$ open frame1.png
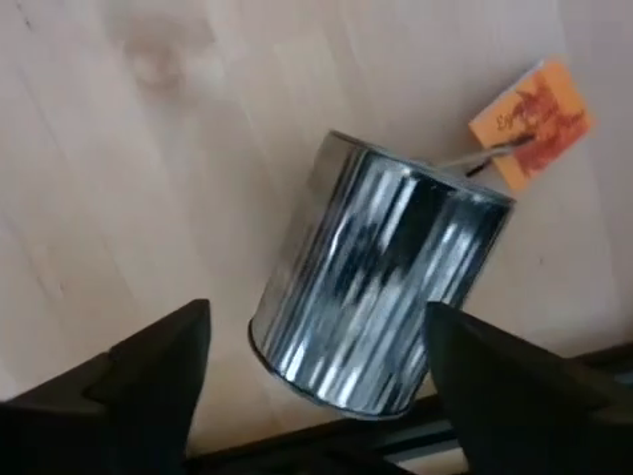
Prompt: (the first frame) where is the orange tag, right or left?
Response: Right

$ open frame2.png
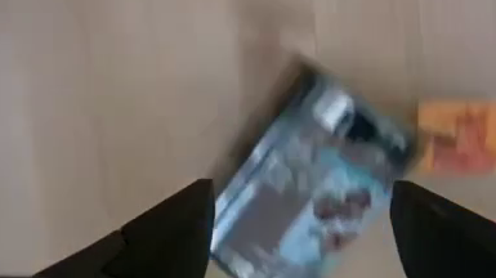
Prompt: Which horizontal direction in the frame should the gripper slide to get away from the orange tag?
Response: Left

